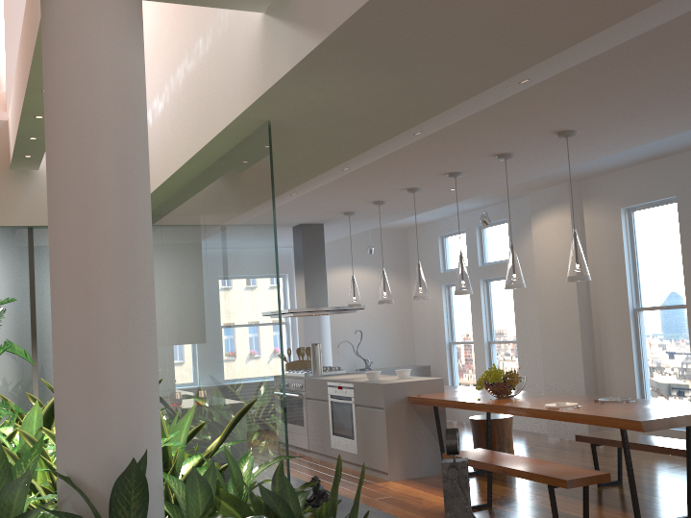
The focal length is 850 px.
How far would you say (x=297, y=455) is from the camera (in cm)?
922

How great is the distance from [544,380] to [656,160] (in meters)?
2.78

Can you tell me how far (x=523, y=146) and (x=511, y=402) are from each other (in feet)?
6.17

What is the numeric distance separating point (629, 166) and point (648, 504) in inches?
140

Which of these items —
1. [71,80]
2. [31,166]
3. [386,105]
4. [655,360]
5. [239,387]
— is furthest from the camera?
[655,360]

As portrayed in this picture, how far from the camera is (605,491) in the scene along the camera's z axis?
6251 millimetres

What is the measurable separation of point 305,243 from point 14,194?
359 centimetres

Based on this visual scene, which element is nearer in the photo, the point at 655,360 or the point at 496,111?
the point at 496,111

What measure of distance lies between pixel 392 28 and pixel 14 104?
12.4 feet

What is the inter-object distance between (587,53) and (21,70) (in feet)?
10.4

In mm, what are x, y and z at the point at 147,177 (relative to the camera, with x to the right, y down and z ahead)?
(-656, -271, 2854)

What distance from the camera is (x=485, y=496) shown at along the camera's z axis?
21.0ft

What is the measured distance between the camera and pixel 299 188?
19.8 ft

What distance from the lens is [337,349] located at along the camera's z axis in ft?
38.9

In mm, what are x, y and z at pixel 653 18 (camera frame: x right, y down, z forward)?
(1146, -893, 3126)

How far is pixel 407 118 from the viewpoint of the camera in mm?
3898

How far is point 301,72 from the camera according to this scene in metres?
3.11

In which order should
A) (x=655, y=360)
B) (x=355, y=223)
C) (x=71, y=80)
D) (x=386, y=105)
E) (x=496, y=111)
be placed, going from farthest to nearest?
(x=355, y=223), (x=655, y=360), (x=496, y=111), (x=386, y=105), (x=71, y=80)

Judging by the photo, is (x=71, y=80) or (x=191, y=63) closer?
(x=71, y=80)

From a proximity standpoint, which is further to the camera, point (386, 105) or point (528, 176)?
point (528, 176)

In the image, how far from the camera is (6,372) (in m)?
6.59

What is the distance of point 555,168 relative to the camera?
6.95m

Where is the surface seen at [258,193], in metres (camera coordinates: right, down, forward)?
(-0.40, -0.30, 3.94)
